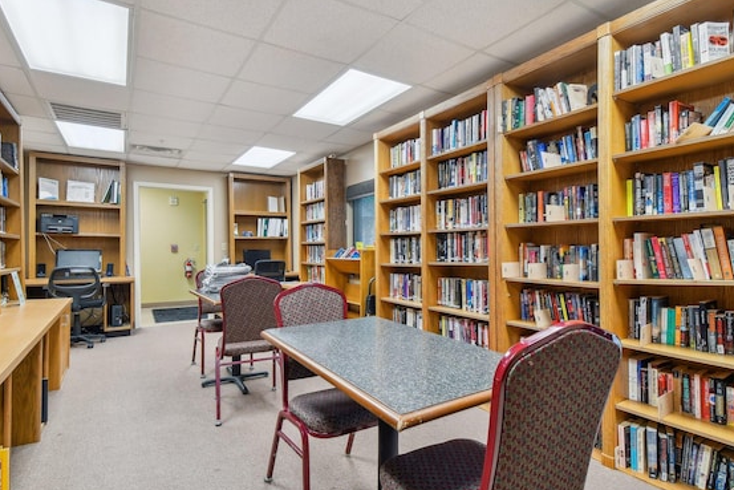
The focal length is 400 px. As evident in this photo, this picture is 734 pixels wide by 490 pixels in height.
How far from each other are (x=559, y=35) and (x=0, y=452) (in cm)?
346

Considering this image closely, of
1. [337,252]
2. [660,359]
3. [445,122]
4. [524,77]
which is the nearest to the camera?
[660,359]

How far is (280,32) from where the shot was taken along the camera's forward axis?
7.99 feet

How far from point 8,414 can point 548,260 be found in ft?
9.69

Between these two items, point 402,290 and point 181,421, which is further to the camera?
point 402,290

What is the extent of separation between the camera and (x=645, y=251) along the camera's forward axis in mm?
2052

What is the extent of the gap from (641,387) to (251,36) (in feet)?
9.80

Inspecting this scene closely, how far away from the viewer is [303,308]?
6.98ft

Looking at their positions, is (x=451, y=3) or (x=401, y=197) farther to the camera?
(x=401, y=197)

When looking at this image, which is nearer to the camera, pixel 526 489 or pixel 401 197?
pixel 526 489

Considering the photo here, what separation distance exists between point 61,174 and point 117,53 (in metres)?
3.69

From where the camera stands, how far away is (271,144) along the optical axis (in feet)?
16.0

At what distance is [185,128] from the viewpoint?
13.9 ft

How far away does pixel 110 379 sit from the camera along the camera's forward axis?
3578mm

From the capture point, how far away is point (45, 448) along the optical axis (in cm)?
234

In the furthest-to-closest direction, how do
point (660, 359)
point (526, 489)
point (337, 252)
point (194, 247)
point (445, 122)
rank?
point (194, 247)
point (337, 252)
point (445, 122)
point (660, 359)
point (526, 489)

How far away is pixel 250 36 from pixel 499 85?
1653mm

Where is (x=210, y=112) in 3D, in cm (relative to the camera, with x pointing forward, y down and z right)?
(380, -124, -146)

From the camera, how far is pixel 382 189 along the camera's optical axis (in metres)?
4.04

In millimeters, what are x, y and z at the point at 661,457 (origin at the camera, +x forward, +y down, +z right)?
(1915, 1052, 1459)

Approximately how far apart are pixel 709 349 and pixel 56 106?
16.3 feet

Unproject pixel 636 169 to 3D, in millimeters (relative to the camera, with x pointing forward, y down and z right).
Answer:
(2211, -427, 1525)

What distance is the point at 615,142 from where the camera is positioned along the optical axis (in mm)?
2102
